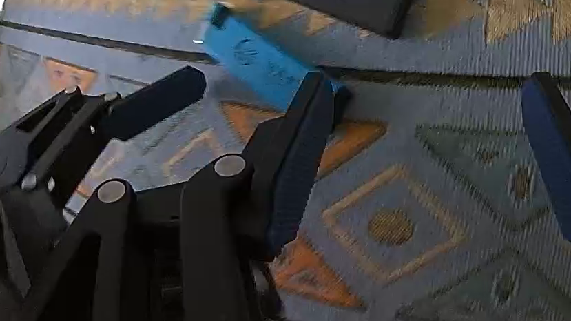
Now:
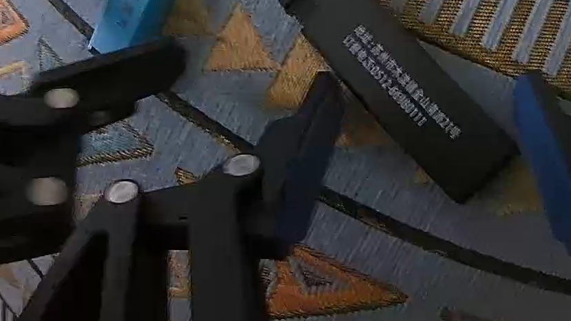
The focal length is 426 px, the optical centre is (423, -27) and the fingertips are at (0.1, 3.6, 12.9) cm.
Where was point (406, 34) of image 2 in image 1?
out of view
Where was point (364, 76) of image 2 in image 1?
out of view
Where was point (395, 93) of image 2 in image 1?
out of view
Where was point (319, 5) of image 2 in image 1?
out of view
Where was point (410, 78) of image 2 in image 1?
out of view
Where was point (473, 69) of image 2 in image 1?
out of view
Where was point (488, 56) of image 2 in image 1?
out of view
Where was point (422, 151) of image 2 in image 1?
[354, 15]
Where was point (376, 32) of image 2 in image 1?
out of view
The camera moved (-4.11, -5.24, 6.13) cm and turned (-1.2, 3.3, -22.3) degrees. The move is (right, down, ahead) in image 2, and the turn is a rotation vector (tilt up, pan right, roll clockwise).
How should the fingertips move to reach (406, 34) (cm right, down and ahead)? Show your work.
In image 1: out of view, so can't triangulate
Depth by eye ≈ 12.1 cm
Right of the camera = (x − centre x) × depth / focal length = (406 − 423) × 12.1 / 426 = -0.5 cm
Down from the camera = (y − centre y) × depth / focal length = (34 − (-27)) × 12.1 / 426 = 1.7 cm
From the fingertips = (right, down, depth) − fingertips = (-0.5, 1.7, 12.1) − (0.1, 3.6, 12.9) = (-0.6, -1.9, -0.8) cm
Would the fingertips close on that exact spot? no
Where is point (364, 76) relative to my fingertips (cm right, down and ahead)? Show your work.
In image 1: out of view, so can't triangulate
Depth by eye ≈ 11.6 cm
Right of the camera = (x − centre x) × depth / focal length = (364 − 423) × 11.6 / 426 = -1.6 cm
Down from the camera = (y − centre y) × depth / focal length = (76 − (-27)) × 11.6 / 426 = 2.8 cm
From the fingertips = (right, down, depth) − fingertips = (-1.6, 2.8, 11.6) − (0.1, 3.6, 12.9) = (-1.7, -0.8, -1.3) cm
Would the fingertips close on that exact spot? maybe
